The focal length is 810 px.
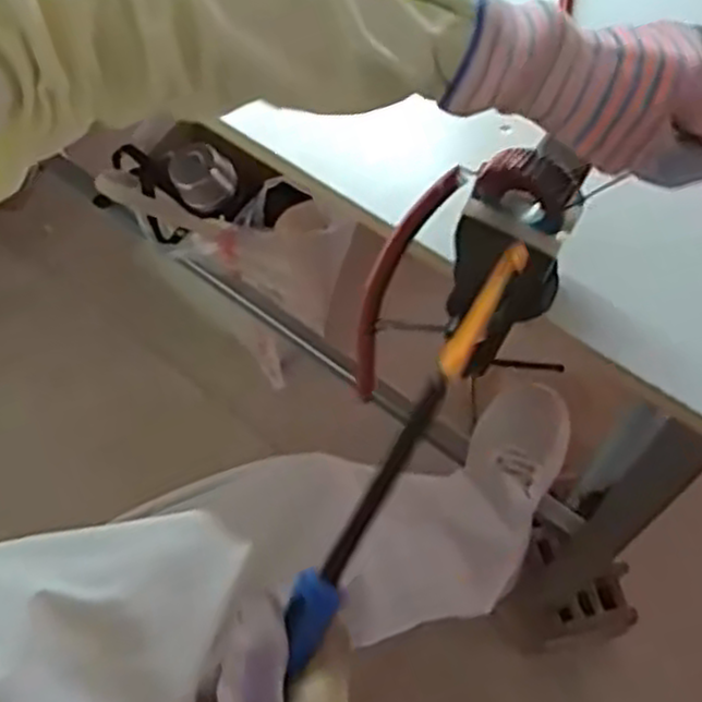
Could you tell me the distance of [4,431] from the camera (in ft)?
4.10

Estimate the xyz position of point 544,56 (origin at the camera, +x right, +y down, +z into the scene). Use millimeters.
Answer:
(84, -129, 338)

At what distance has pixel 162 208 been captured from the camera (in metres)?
1.06

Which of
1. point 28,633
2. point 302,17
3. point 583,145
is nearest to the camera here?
point 302,17

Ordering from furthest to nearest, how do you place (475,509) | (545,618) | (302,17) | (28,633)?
(545,618)
(475,509)
(28,633)
(302,17)

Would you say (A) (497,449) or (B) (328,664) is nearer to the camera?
(B) (328,664)

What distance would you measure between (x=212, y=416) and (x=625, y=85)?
39.08 inches

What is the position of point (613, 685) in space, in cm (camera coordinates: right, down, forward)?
(34.0, 42.1, 120.3)

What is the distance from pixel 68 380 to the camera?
1.27m

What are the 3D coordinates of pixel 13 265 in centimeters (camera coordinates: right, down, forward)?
(-56.0, -14.6, 130.6)

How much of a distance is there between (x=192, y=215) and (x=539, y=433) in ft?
1.69

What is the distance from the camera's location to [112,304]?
4.209ft

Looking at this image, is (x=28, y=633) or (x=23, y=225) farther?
(x=23, y=225)

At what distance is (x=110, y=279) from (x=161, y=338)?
130mm

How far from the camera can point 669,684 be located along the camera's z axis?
1.16 metres

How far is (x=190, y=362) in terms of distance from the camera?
127.2 cm

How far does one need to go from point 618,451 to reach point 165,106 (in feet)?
2.18

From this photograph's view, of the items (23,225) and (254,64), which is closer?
(254,64)

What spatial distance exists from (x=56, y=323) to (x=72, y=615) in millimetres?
814

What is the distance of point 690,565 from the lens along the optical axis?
1206 millimetres

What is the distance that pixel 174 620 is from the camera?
0.56 meters

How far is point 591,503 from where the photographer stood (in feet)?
2.86

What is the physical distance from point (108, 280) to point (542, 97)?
3.457 ft
